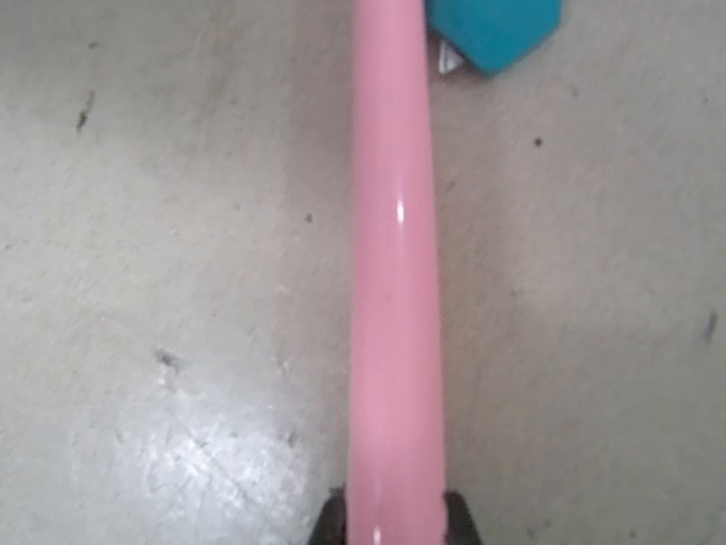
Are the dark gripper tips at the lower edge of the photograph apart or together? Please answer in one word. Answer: Apart
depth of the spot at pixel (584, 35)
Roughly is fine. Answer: 10 cm
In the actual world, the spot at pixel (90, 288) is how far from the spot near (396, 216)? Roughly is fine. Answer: 7 cm
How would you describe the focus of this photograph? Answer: The image is soft and somewhat blurry.
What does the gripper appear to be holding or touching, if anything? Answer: A long, glossy pink rod-like object
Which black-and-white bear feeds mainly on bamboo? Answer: The giant panda
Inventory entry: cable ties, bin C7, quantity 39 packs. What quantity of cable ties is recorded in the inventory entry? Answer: 39 packs
